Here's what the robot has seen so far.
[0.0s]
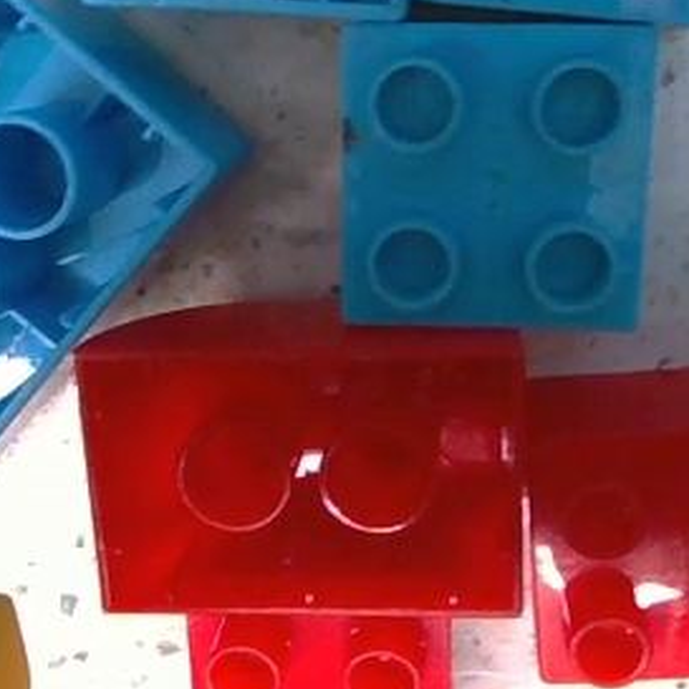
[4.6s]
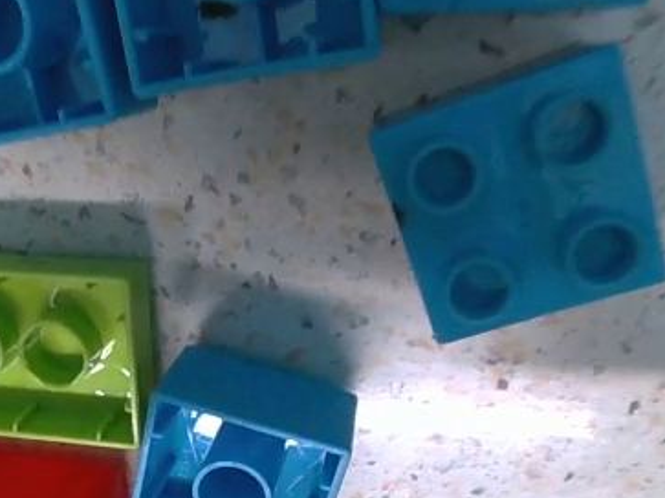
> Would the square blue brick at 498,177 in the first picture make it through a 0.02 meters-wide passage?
no
